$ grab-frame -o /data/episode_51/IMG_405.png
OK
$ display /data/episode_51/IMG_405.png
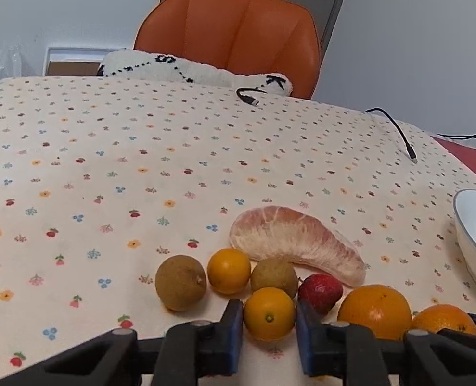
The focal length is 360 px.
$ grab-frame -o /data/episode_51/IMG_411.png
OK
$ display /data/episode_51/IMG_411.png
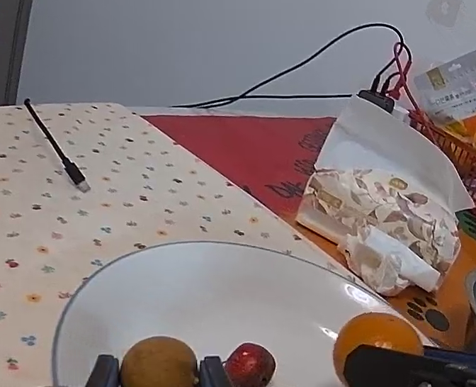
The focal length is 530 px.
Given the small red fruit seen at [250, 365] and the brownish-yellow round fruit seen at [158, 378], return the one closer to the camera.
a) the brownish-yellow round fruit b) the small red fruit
a
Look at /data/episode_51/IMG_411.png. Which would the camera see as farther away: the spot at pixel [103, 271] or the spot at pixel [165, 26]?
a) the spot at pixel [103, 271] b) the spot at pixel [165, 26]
b
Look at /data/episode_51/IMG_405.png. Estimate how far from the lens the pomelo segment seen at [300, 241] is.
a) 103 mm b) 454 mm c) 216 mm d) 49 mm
c
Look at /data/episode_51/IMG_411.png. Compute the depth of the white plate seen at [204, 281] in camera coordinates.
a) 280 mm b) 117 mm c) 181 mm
a
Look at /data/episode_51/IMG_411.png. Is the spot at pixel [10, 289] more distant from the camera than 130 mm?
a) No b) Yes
b
